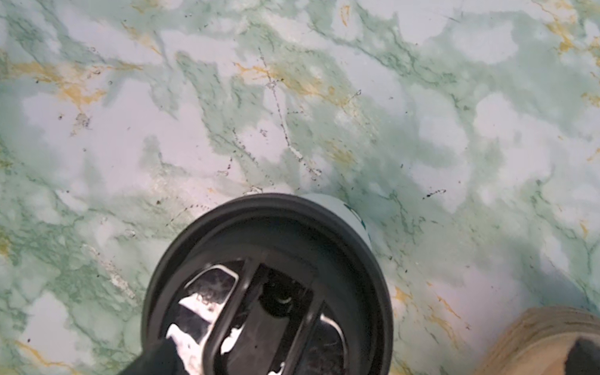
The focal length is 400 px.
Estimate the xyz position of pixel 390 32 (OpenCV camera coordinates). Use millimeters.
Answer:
(57, -90, 235)

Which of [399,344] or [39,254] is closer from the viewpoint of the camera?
[399,344]

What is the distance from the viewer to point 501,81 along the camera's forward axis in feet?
0.738

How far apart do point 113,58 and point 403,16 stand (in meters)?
0.187

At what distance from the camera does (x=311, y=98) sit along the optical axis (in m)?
0.248

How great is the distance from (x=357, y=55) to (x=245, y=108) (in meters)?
0.077

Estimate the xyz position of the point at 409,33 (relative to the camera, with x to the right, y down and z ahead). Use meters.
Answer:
(0.069, -0.089, 0.232)

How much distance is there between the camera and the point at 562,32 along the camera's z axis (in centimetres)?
21.5

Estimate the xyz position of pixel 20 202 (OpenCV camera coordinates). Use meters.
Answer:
(-0.176, 0.006, 0.290)

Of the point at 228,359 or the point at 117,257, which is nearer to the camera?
the point at 228,359

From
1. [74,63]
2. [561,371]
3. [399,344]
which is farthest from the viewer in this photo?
[74,63]

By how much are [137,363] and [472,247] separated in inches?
7.76

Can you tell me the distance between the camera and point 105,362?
29.0cm

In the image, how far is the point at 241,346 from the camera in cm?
13.0

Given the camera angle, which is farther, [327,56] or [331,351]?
[327,56]

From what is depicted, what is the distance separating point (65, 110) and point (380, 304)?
0.788ft

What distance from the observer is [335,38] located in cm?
24.1

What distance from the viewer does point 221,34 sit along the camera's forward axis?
0.837 ft

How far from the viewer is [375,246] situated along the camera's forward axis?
25.0 centimetres

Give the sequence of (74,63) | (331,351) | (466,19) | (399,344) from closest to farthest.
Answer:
(331,351), (466,19), (399,344), (74,63)

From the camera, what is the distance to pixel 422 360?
0.252 metres

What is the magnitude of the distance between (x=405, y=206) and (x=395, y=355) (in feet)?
0.282

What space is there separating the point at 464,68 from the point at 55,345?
306 millimetres
